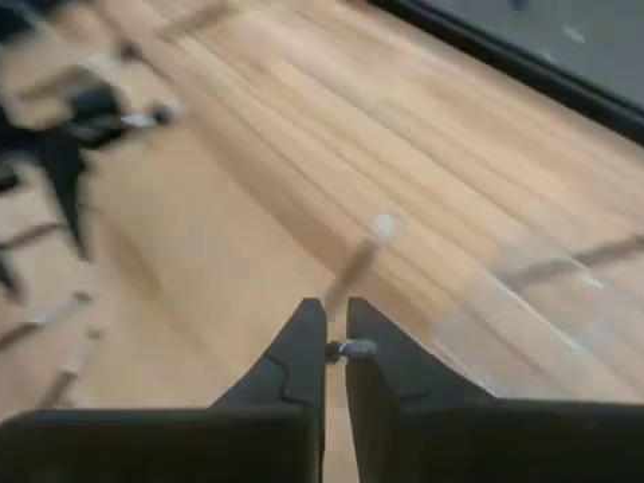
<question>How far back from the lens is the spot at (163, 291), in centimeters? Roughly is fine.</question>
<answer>Roughly 36 centimeters</answer>
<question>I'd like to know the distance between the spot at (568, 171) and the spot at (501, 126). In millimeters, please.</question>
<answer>Roughly 70 millimeters</answer>
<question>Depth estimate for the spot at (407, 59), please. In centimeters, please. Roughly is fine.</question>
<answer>Roughly 47 centimeters</answer>
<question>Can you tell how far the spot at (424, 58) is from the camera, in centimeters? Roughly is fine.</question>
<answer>Roughly 47 centimeters</answer>
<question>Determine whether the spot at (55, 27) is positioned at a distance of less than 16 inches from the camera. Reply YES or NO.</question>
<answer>NO</answer>
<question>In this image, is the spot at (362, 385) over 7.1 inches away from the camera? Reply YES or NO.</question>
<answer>NO</answer>
